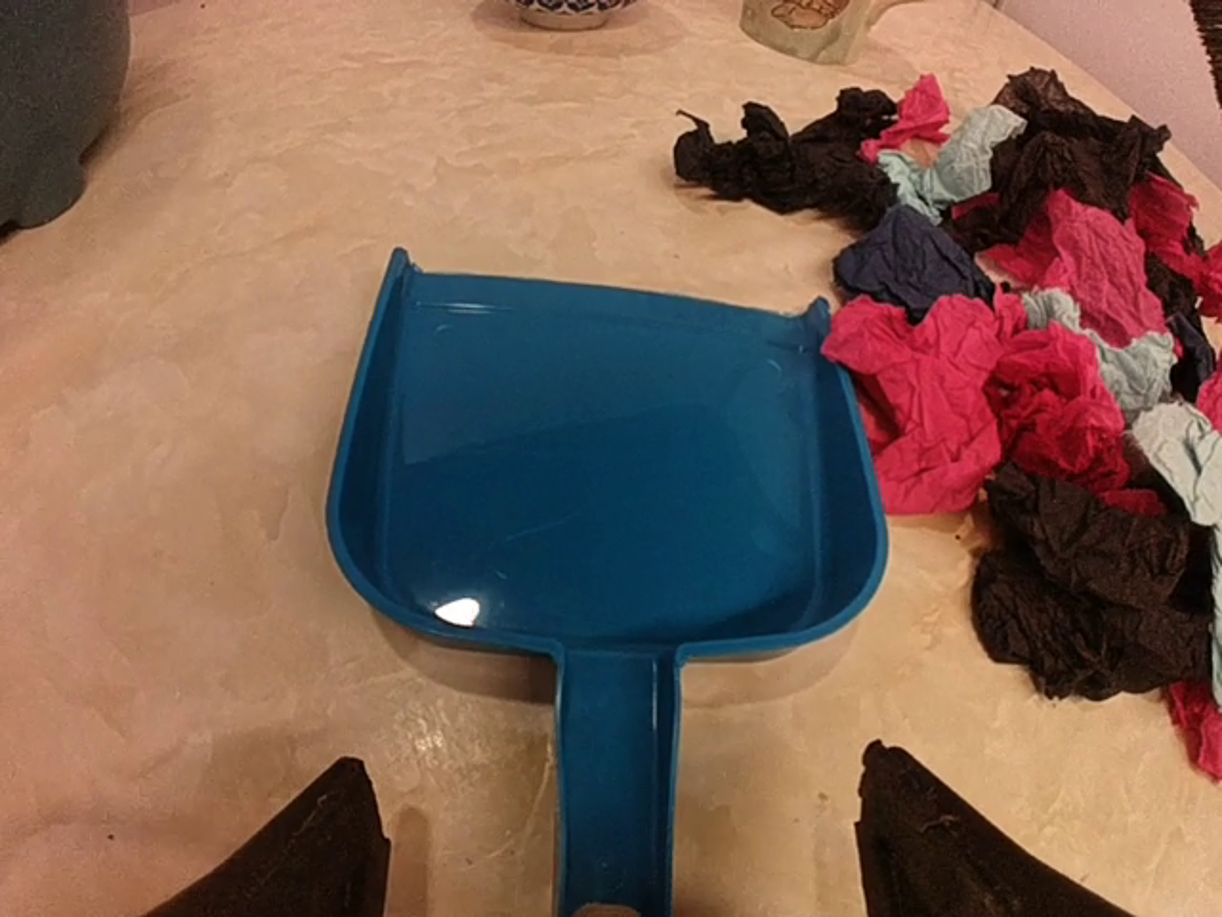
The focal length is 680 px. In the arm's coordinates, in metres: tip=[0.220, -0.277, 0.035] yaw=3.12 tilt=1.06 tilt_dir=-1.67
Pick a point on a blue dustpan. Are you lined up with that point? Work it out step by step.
Blue dustpan: at (617, 482)
Going straight down, the gripper lands at: (610, 802)
Gap right in the picture ≈ 0.003 m
Gap up in the picture ≈ 0.073 m
Picture right, in the arm's axes = (cos(yaw), sin(yaw)) = (cos(3.12), sin(3.12)) = (-1.000, 0.022)
Picture up, in the arm's axes = (-sin(yaw), cos(yaw)) = (-0.022, -1.000)
Move = gap right * picture right + gap up * picture up = 0.003 * (-1.000, 0.022) + 0.073 * (-0.022, -1.000) = (-0.005, -0.073) m
Goal = tip + move = (0.220, -0.277) + (-0.005, -0.073) = (0.215, -0.350) m
Distance to move = sqrt((-0.005)^2 + (-0.073)^2) = 0.073 m
Lined up (within 0.02 m)? 0.073 >= 0.02, so no
